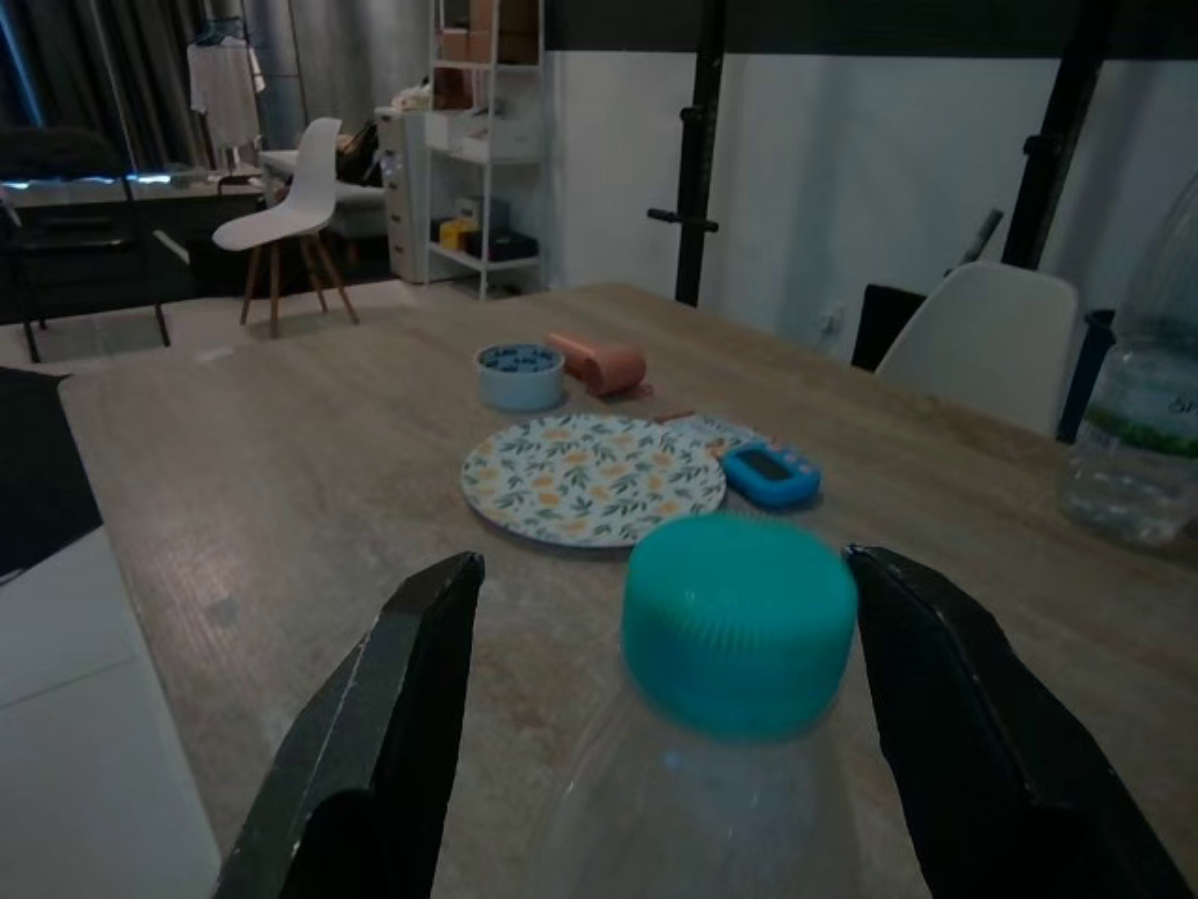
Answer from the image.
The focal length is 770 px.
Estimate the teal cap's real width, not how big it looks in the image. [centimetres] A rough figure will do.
3

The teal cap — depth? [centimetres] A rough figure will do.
9

